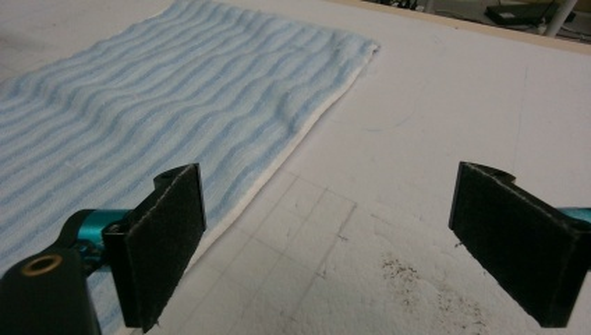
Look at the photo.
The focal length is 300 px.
The depth at the point at 174,225 is 8 cm.
Relative to the camera, the point at 251,193 sits at a depth of 18 cm.
From the camera's viewpoint, the farther of the point at 375,217 and the point at 315,311 is the point at 375,217.
